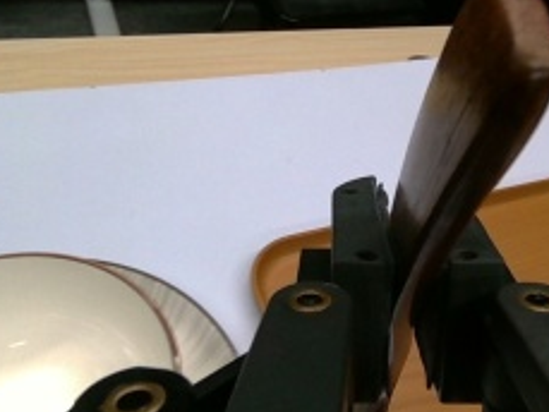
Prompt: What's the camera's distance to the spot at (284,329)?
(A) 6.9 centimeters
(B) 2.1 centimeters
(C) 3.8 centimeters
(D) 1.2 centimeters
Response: (A)

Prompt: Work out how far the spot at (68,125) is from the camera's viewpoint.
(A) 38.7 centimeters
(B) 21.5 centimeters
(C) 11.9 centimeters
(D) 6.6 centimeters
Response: (A)

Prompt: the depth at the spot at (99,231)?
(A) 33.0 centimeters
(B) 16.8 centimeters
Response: (A)

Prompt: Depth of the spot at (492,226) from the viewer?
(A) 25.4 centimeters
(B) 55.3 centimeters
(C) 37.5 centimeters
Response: (C)

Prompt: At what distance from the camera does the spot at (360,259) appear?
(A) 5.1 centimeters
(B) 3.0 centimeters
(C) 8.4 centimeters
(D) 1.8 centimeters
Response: (C)

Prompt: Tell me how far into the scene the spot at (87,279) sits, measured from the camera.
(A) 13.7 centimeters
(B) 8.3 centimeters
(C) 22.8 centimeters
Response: (C)

